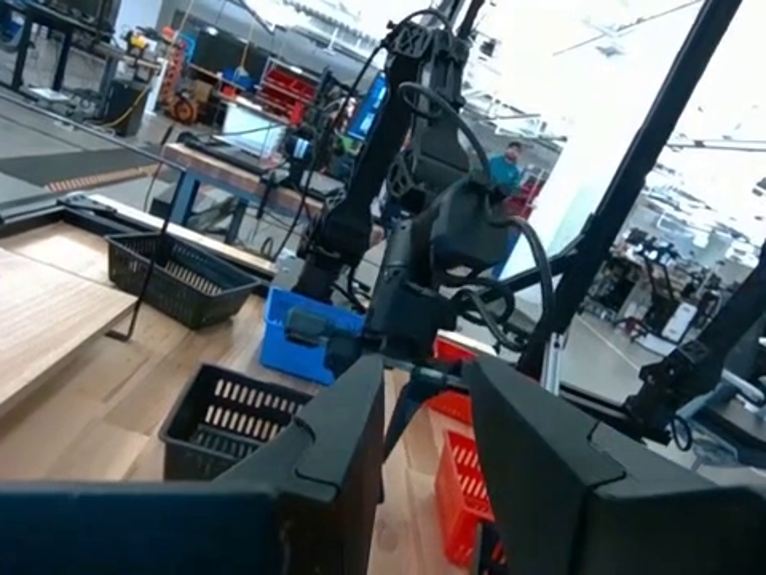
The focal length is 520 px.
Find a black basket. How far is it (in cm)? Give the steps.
Position in the image: (185, 297)
Opposite edges: (107, 238), (236, 311)
Apparent span = sqrt((236 - 107)^2 + (311 - 238)^2) = 148 px
Actual span ≈ 17.2 cm
Distance = focal length * actual span / apparent span = 520 * 17.2 / 148 = 60.4 cm
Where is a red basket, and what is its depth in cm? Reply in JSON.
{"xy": [461, 508], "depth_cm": 39.7}
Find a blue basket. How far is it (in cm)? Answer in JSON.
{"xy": [292, 358], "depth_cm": 58.4}
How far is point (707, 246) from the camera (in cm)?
370.4
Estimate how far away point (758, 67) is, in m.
3.253
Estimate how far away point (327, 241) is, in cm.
75.4
